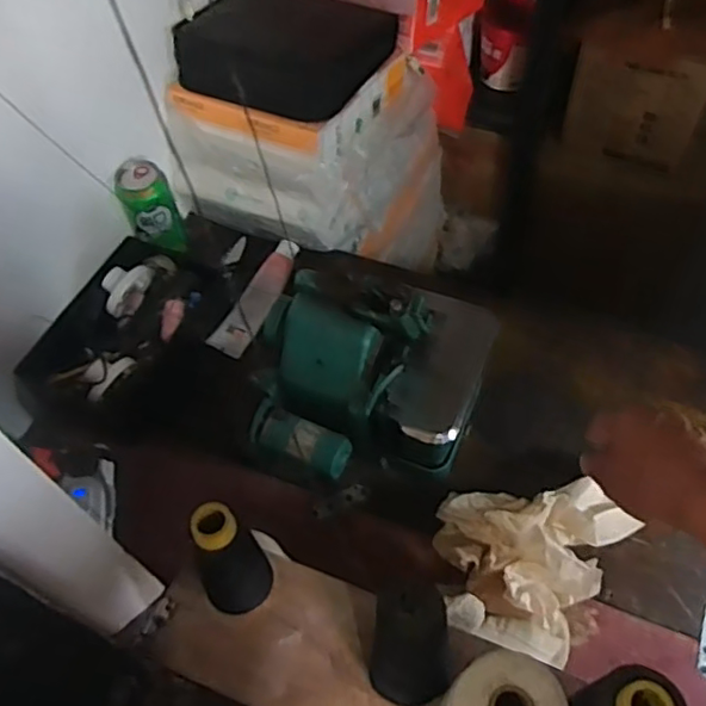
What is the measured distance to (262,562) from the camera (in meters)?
0.498

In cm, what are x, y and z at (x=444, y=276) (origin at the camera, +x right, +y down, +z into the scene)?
(21.3, -18.0, 162.3)

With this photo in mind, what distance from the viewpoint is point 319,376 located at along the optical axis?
0.742 meters

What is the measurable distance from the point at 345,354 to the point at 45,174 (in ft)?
1.268

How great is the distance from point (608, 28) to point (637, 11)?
0.058 metres

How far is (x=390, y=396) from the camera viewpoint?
0.750m

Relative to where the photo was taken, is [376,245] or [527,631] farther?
[376,245]

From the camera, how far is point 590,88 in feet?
4.662

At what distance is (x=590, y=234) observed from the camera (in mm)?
1620

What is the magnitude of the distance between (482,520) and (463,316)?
0.221 meters

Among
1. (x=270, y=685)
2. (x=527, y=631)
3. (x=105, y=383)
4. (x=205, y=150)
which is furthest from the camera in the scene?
(x=205, y=150)

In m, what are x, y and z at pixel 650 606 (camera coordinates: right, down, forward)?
(0.302, 0.257, 0.705)

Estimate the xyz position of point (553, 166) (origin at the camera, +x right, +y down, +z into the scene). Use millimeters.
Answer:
(443, -412, 1534)

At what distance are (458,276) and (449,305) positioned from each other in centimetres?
86.6

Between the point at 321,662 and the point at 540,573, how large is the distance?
257 millimetres

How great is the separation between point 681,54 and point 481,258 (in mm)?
560

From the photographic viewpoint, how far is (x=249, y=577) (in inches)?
19.43

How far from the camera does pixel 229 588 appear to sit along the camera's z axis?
1.603 feet

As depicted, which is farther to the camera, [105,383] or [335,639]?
[105,383]

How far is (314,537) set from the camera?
30.11 inches

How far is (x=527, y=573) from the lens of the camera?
642mm

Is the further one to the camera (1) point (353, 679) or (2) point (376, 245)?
(2) point (376, 245)

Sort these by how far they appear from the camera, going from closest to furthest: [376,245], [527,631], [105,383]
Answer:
1. [527,631]
2. [105,383]
3. [376,245]
